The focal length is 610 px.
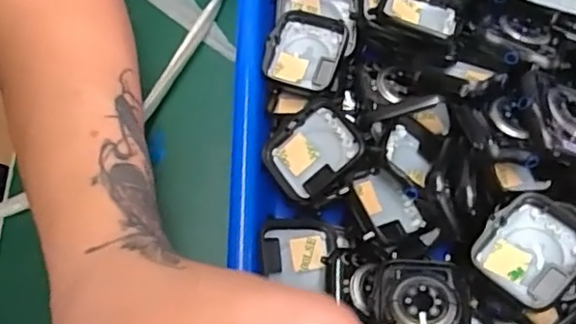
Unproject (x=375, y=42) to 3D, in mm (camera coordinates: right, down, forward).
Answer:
(46, -63, 324)

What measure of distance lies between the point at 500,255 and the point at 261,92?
0.135 meters

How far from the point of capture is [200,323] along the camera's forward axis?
161 mm

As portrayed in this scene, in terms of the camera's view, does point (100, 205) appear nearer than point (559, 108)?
Yes

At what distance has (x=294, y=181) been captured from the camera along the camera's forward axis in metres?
0.286

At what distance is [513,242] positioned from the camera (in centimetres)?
25.7

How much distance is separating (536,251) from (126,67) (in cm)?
18.6

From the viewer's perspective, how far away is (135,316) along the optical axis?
0.165m

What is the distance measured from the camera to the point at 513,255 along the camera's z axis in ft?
0.832

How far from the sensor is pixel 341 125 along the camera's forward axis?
28.3cm

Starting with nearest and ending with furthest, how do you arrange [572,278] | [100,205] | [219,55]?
[100,205] → [572,278] → [219,55]

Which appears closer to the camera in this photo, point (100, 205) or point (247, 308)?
point (247, 308)

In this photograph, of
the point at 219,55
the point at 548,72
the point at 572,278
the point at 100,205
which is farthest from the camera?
the point at 219,55

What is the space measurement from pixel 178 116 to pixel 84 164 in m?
0.154

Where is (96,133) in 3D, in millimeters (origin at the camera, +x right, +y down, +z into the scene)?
(-70, -10, 223)

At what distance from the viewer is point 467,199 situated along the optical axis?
26.5 centimetres

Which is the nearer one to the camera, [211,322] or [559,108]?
[211,322]

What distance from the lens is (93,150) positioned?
21.8 centimetres

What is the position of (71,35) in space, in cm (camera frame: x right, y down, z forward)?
(-8.8, -5.2, 24.8)

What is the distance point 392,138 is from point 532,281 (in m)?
0.088

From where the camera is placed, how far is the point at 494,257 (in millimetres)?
253

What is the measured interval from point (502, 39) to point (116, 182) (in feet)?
0.607

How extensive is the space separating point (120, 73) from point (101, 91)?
1.7cm
